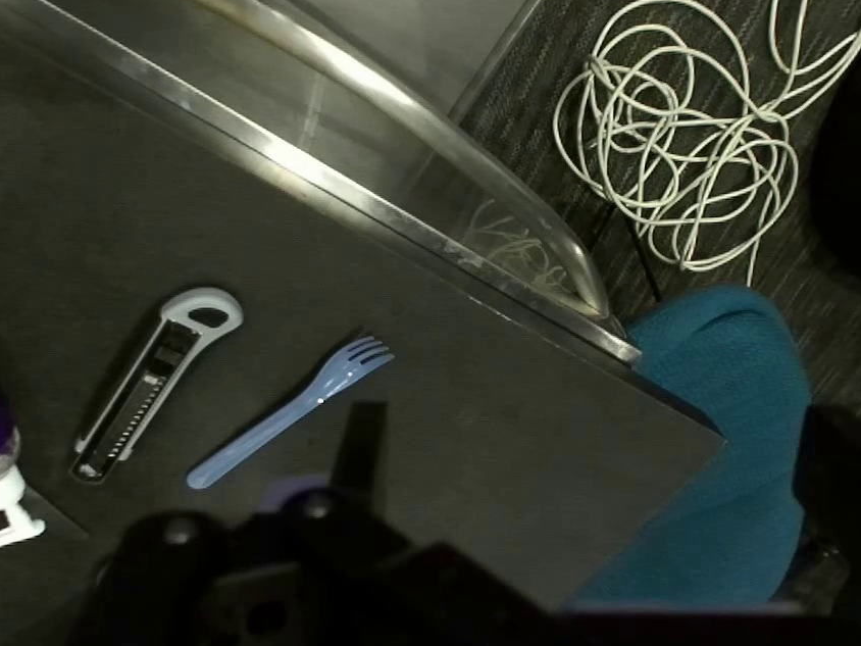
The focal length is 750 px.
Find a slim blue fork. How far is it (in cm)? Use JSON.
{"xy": [293, 415], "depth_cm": 48.5}
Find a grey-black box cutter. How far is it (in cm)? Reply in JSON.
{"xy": [155, 386], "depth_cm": 44.3}
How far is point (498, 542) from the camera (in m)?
0.61
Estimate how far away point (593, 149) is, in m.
1.34
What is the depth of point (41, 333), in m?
0.43
